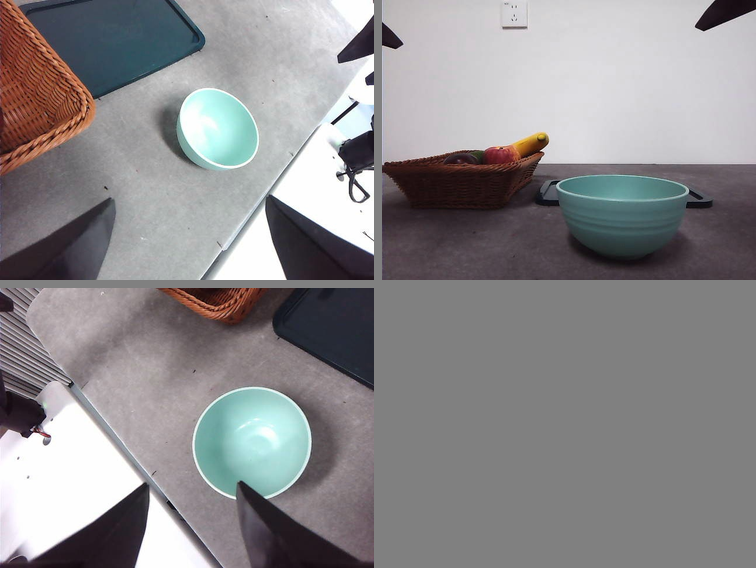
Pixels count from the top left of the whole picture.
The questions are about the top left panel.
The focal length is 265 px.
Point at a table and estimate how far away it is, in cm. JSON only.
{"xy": [147, 187], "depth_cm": 33.7}
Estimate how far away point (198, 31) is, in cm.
49.3
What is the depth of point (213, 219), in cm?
35.7
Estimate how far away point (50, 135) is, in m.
0.249
